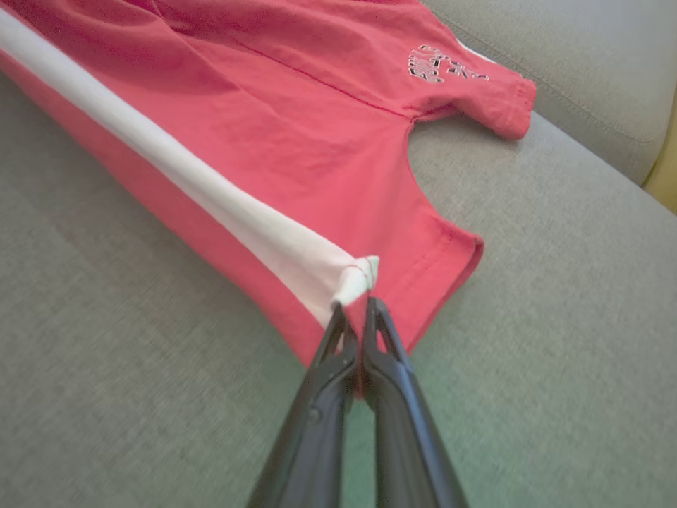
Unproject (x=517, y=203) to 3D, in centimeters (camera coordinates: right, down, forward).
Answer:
(12.3, -3.5, 23.5)

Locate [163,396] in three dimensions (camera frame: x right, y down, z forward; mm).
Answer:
(-68, 55, 132)

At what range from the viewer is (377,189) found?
185 millimetres

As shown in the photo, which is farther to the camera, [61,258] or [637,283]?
[637,283]

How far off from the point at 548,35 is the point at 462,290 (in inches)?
20.74

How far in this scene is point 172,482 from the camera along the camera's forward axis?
11.9 cm

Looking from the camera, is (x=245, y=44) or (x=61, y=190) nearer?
(x=61, y=190)

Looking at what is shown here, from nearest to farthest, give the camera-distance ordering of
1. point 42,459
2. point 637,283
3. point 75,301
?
1. point 42,459
2. point 75,301
3. point 637,283

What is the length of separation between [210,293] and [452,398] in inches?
4.66

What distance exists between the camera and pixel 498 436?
0.475ft

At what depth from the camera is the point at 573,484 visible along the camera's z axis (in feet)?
0.458

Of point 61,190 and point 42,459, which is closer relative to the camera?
point 42,459

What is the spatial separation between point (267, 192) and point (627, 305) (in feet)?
0.766

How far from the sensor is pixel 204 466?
0.123 meters

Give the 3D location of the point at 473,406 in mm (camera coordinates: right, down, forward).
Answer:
(61, 69, 150)

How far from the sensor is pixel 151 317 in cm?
14.7

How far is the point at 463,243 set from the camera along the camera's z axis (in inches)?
7.25

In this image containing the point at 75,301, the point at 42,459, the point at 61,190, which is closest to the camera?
the point at 42,459

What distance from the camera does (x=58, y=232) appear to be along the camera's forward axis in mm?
160

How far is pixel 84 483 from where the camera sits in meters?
0.116

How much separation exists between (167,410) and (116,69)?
0.192 m

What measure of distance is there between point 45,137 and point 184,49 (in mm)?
88

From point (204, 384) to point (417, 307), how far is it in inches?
3.85
